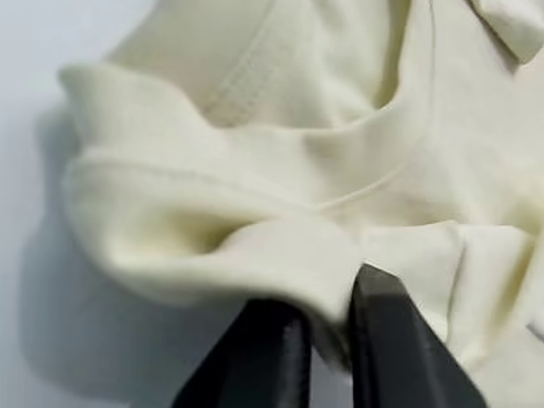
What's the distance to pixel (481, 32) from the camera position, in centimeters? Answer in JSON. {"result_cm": 16.4}
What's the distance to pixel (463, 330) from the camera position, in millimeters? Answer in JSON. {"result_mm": 114}
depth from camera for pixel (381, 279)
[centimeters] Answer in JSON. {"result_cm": 8.2}
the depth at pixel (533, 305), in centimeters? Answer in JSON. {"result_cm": 12.7}
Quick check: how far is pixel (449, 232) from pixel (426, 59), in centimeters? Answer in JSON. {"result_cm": 6.1}
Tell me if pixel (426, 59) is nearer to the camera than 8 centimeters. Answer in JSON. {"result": false}
